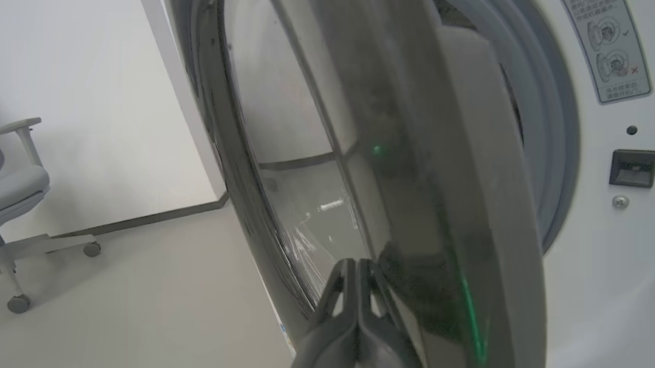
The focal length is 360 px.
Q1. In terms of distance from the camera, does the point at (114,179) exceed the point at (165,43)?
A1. Yes

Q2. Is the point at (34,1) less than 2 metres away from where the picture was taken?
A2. Yes

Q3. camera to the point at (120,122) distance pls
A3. 1.52 metres

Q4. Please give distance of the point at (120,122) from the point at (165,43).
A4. 0.38 metres

